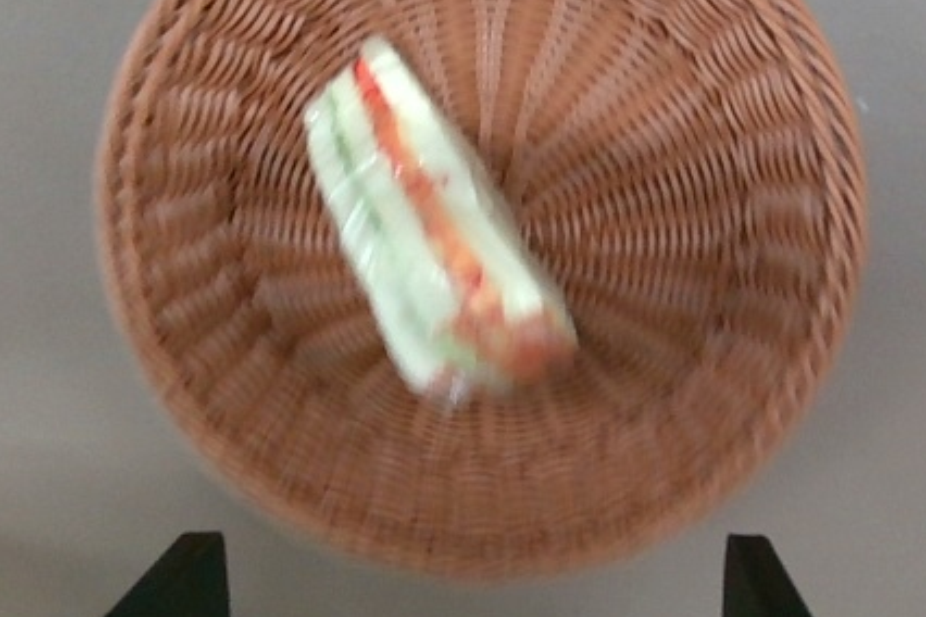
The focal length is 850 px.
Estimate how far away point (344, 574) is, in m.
0.428
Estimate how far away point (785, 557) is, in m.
0.423
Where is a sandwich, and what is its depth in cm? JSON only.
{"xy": [435, 220], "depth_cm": 27.5}
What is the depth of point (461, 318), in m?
0.254
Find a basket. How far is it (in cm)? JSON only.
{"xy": [757, 94], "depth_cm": 32.7}
